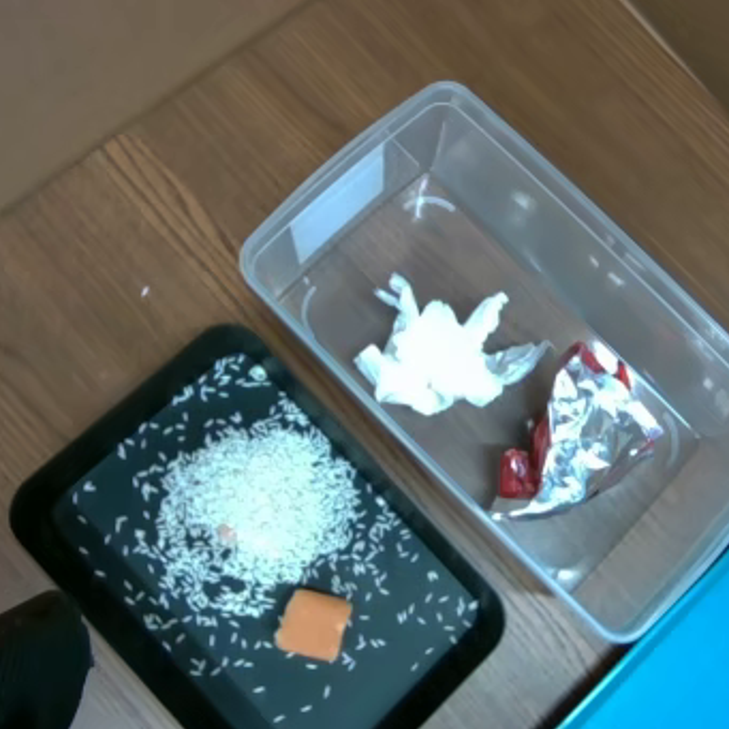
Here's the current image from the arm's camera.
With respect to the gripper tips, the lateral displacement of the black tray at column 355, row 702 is 0.039m to the left.
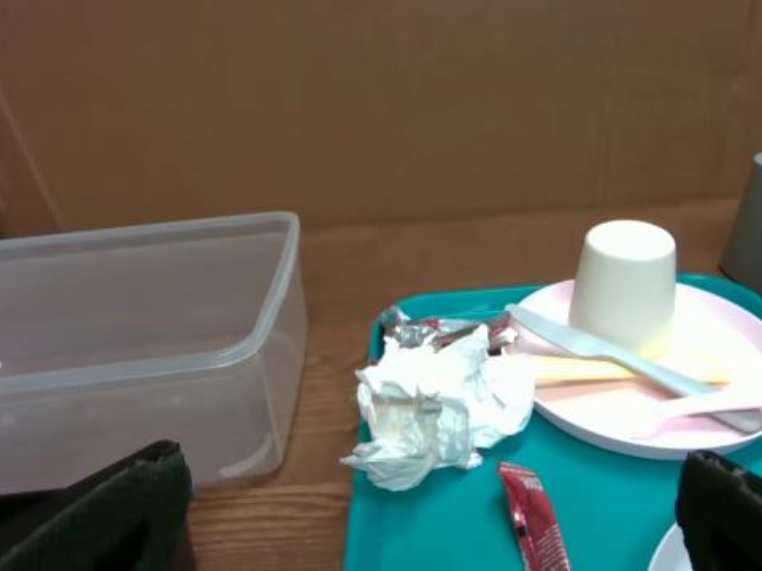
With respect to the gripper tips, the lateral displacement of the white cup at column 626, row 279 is 0.122m to the right.
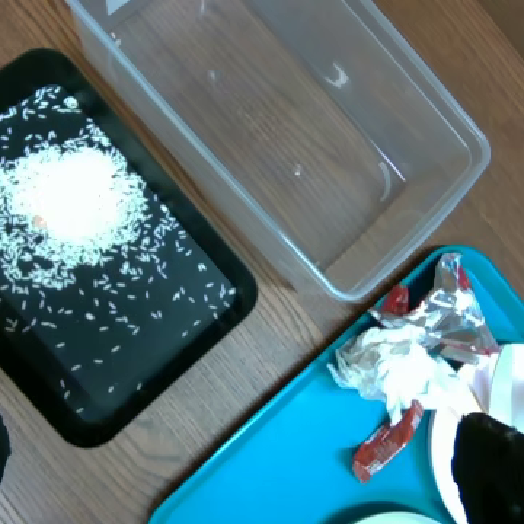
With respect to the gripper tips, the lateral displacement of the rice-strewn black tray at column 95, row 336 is 0.111m to the left.
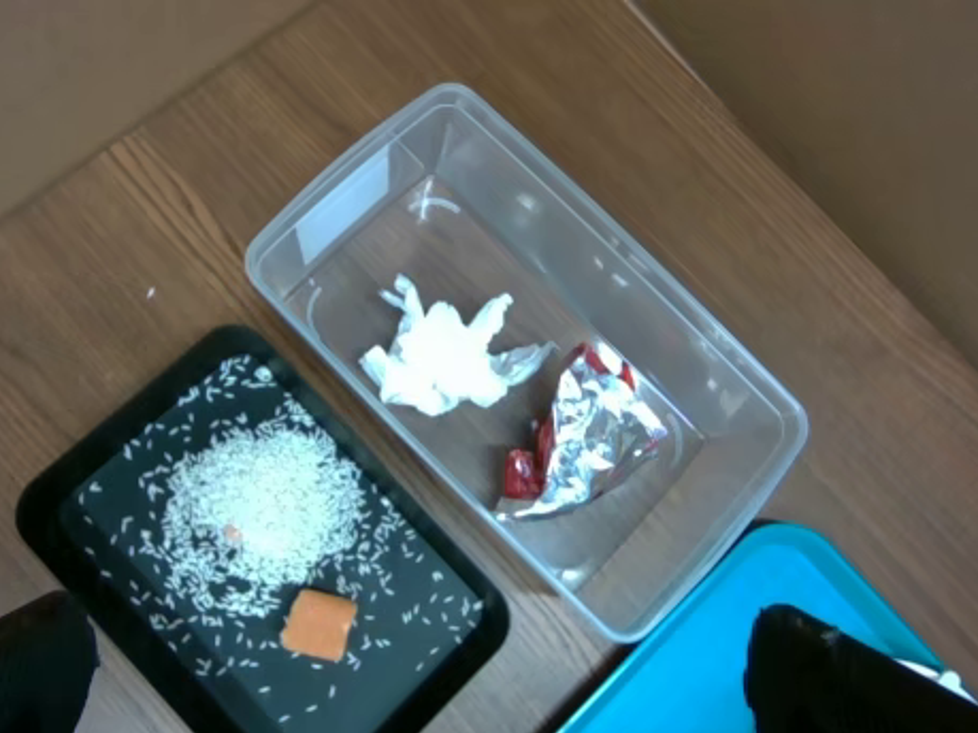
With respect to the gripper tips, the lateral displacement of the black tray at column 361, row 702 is 0.039m to the left.
